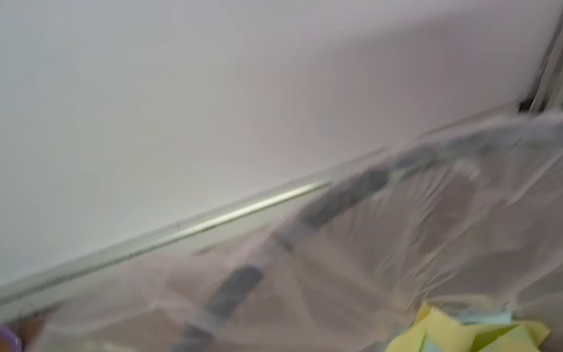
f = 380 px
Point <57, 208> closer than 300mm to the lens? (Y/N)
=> N
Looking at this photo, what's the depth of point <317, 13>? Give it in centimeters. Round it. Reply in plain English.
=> The camera is separated from point <317, 13> by 29cm.
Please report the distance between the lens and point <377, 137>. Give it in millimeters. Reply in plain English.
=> Along the camera's viewing axis, point <377, 137> is 422mm out.
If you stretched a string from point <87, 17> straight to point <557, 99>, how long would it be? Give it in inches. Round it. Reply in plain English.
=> The distance separating point <87, 17> and point <557, 99> is roughly 18in.
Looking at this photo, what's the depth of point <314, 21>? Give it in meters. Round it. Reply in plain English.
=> Looking through the camera, point <314, 21> is about 0.30m away.
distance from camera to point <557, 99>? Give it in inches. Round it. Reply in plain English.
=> The distance between the lens and point <557, 99> is 16in.
